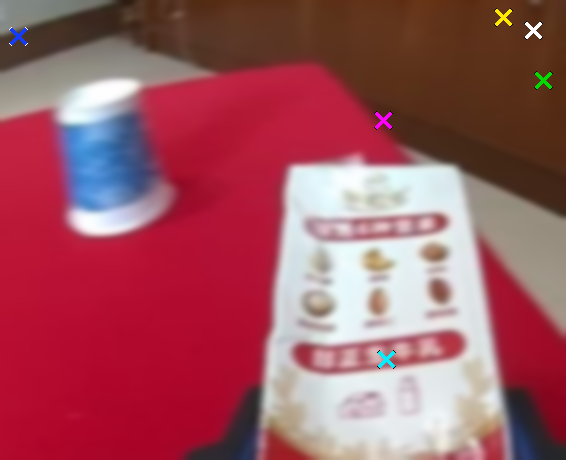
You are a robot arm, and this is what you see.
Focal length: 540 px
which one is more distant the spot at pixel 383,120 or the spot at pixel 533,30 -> The spot at pixel 383,120
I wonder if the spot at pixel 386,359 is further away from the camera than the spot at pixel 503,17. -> Nope
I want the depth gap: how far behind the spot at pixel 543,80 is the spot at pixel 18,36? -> 137cm
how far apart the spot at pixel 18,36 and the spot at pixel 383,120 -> 202cm
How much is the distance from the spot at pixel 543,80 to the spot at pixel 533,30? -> 11cm
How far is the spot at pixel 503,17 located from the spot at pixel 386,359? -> 114cm
